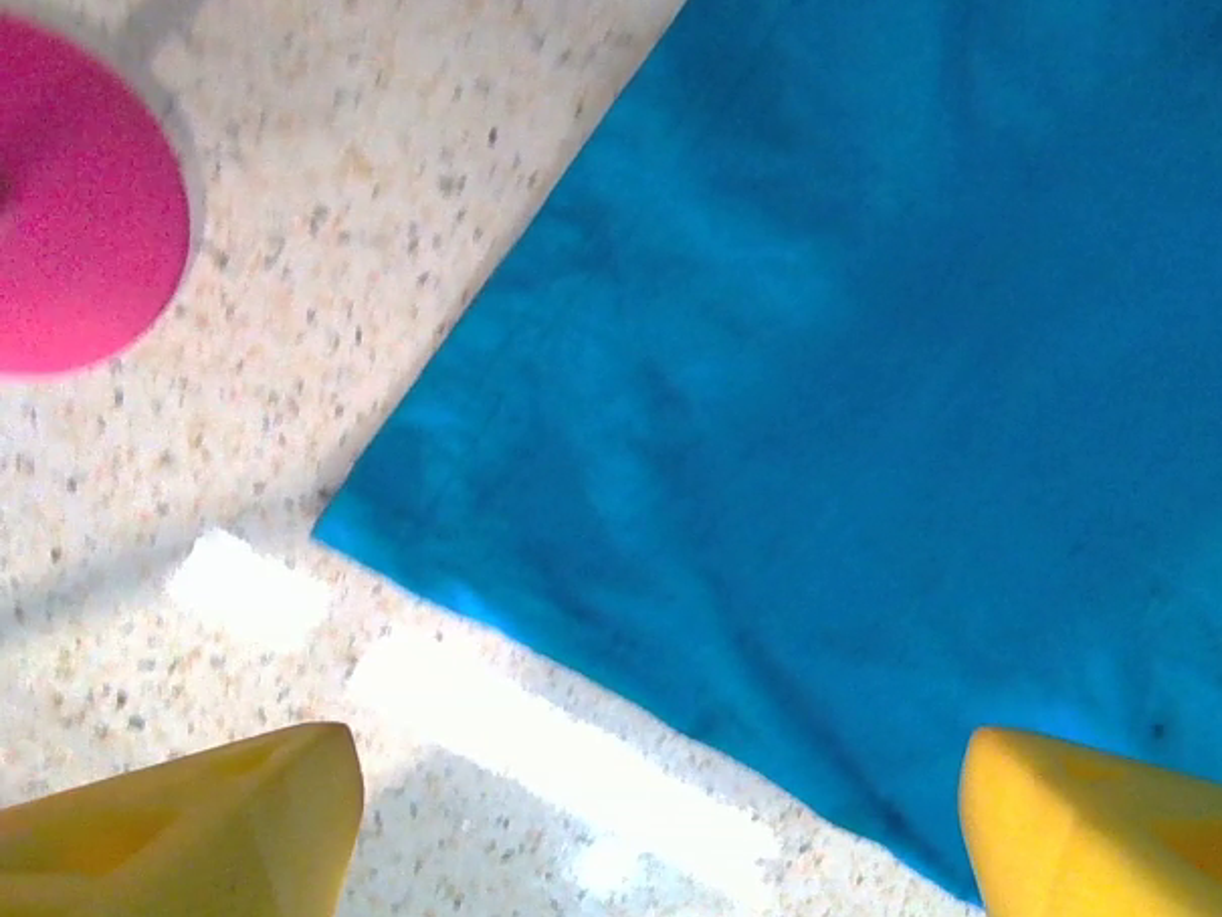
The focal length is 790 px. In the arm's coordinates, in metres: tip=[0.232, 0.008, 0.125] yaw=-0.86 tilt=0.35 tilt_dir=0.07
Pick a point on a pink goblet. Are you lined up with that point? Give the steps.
Pink goblet: at (71, 198)
Where the gripper would land: (565, 531)
Error right in the picture ≈ -0.104 m
Error up in the picture ≈ 0.079 m
Picture right, in the arm's axes = (cos(yaw), sin(yaw)) = (cos(-0.86), sin(-0.86)) = (0.652, -0.758)
Picture up, in the arm's axes = (-sin(yaw), cos(yaw)) = (0.758, 0.652)
Move = error right × picture right + error up × picture up = -0.104 × (0.652, -0.758) + 0.079 × (0.758, 0.652) = (-0.008, 0.130) m
Target = tip + move = (0.232, 0.008) + (-0.008, 0.130) = (0.224, 0.138) m
Length of the move = √((-0.008)² + 0.130²) = 0.130 m
Lined up (within 0.02 m)? 0.130 ≥ 0.02, so no
